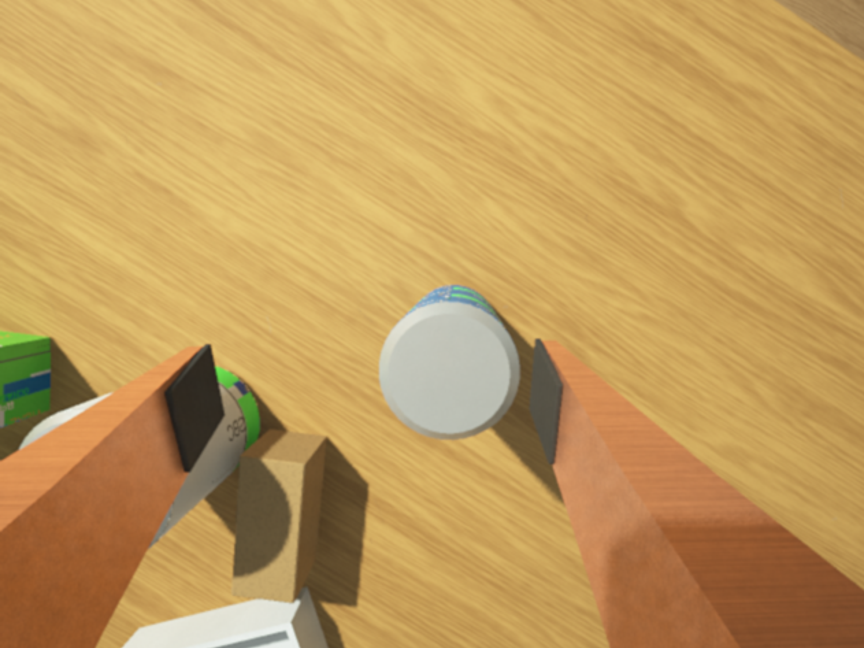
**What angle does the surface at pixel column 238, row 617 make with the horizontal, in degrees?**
90

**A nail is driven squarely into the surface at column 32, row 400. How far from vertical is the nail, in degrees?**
90

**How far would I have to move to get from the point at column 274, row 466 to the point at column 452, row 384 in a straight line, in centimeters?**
14.9

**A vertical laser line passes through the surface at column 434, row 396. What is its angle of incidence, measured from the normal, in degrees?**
0

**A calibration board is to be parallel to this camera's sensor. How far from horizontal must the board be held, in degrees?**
8

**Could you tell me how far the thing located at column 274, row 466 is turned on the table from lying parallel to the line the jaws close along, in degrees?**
83

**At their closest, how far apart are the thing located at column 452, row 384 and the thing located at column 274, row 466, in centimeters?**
8.2

